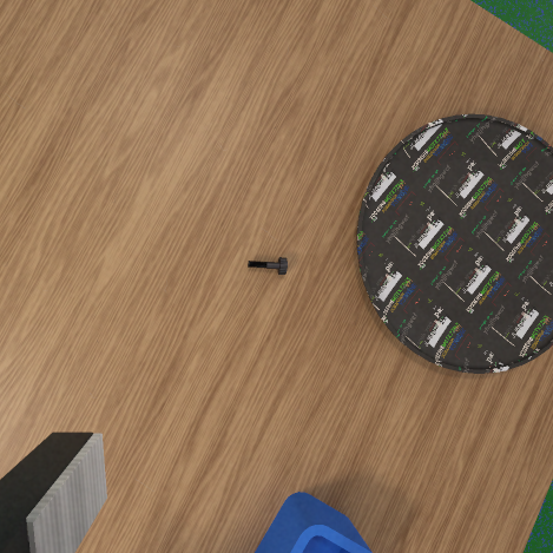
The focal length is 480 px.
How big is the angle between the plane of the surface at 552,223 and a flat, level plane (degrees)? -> 10 degrees
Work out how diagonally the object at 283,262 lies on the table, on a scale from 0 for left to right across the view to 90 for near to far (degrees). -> 3 degrees
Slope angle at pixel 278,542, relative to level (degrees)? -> 90 degrees
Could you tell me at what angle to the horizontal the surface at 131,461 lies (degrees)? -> 0 degrees
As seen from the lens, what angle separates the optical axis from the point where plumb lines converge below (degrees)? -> 11 degrees
